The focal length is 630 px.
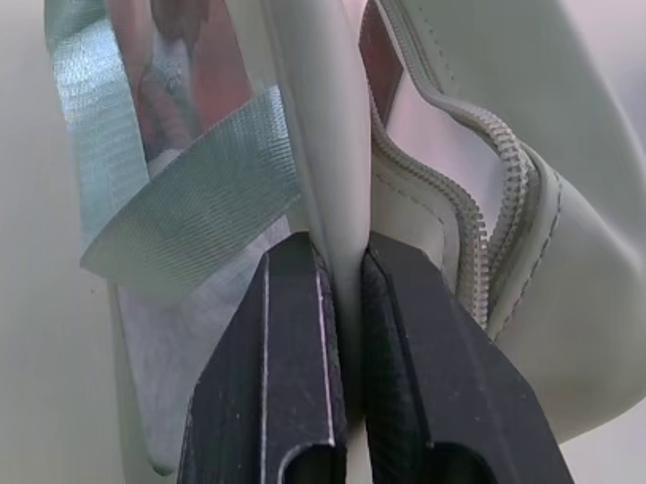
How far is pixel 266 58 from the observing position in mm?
93

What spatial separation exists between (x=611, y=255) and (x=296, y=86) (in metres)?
0.056

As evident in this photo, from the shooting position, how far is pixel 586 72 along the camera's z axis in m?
0.129

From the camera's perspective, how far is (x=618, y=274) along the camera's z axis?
101 millimetres

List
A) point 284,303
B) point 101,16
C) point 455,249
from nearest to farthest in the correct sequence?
point 284,303
point 455,249
point 101,16

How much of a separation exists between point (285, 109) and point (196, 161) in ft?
0.086

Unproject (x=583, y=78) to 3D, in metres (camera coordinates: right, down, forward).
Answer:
(0.052, -0.033, 0.128)

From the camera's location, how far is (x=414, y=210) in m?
0.102

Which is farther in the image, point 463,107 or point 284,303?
point 463,107

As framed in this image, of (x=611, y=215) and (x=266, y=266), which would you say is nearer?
(x=266, y=266)

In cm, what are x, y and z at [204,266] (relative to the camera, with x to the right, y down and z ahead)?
(-2.2, 0.5, 11.8)

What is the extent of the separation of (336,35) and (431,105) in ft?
0.115

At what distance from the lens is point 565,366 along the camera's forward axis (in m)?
0.104

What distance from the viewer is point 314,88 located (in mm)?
88

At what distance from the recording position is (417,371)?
65mm

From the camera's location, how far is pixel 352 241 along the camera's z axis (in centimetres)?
8.4

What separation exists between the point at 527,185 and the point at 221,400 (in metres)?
0.060

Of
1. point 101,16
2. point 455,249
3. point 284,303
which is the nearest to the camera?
point 284,303

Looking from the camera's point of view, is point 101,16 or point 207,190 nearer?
point 207,190

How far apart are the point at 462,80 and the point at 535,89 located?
14mm

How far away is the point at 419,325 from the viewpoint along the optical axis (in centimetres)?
7.0

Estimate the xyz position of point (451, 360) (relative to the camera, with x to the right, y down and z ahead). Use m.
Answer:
(0.013, 0.012, 0.067)
